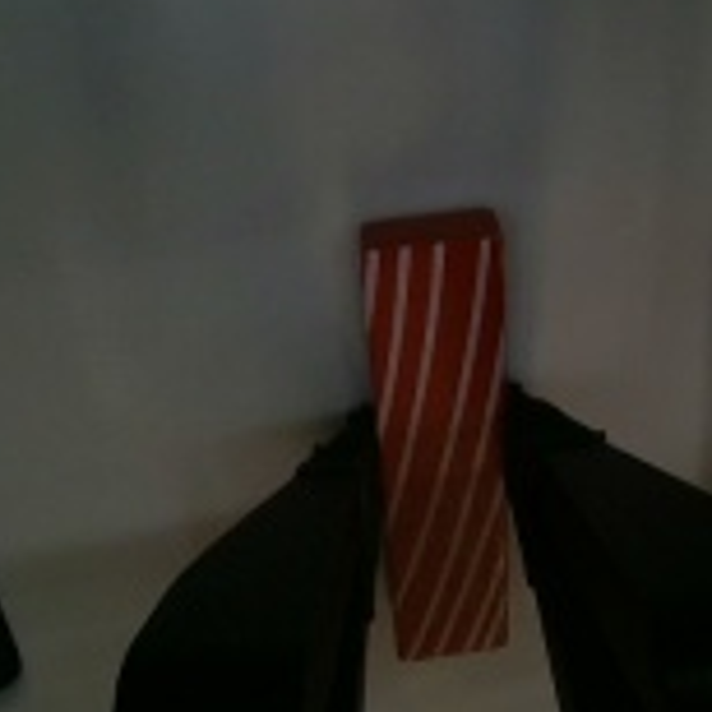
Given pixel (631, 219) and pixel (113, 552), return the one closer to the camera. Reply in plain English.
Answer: Between pixel (631, 219) and pixel (113, 552), the lens is nearest to pixel (631, 219).
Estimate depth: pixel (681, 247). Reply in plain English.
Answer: Along the camera's viewing axis, pixel (681, 247) is 12.6 cm out.
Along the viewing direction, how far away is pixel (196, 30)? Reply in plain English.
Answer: The range from the camera to pixel (196, 30) is 11.3 cm.
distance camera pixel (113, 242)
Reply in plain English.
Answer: Pixel (113, 242) has a depth from the camera of 12.7 cm.
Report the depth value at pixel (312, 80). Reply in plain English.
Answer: From the look of it, pixel (312, 80) is 11.6 cm from the camera.
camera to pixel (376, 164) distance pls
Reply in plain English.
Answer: The image puts pixel (376, 164) at a depth of 12.1 cm.
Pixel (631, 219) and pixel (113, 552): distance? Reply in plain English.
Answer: The straight-line distance between pixel (631, 219) and pixel (113, 552) is 11.3 cm.
